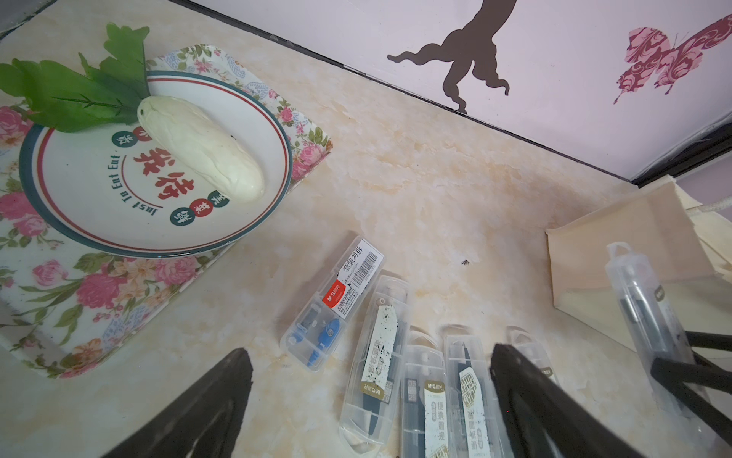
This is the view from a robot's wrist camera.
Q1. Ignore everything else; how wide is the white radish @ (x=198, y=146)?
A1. Close to 4.3 cm.

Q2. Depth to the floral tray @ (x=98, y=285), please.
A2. Maybe 19.3 cm.

